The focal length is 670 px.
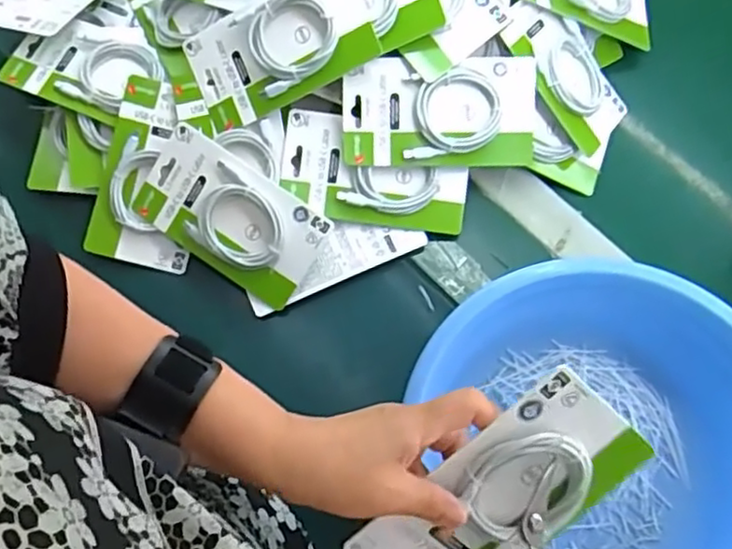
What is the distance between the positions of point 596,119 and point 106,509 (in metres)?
0.60

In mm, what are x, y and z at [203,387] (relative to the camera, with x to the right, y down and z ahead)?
(-86, 60, 350)

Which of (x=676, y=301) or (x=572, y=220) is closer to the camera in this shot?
(x=676, y=301)

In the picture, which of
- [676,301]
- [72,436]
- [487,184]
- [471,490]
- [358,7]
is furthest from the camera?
[487,184]

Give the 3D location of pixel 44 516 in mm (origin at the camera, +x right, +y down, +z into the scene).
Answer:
(-96, 72, 199)

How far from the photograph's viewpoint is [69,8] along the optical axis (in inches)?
27.45

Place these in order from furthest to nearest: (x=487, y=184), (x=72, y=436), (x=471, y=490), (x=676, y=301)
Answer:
(x=487, y=184) → (x=676, y=301) → (x=471, y=490) → (x=72, y=436)

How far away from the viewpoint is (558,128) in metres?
0.68

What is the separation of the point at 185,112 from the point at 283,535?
42.9 centimetres

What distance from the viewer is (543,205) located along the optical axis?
68.4 cm

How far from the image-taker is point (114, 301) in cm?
36.5

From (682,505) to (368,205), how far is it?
0.39m

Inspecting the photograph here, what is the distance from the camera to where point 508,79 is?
63.9 cm

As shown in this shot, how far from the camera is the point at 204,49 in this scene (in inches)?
25.78

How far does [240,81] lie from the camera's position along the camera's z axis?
0.65 metres

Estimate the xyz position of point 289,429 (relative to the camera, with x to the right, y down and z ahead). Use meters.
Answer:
(-0.042, 0.085, 0.363)

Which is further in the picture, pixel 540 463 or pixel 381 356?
pixel 381 356

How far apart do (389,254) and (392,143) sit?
0.11 meters

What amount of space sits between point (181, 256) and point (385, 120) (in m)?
0.24

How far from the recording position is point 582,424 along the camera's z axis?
0.40 meters

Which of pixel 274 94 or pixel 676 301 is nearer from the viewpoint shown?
pixel 676 301

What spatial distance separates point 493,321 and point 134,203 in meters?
0.36

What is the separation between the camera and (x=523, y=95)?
644 millimetres
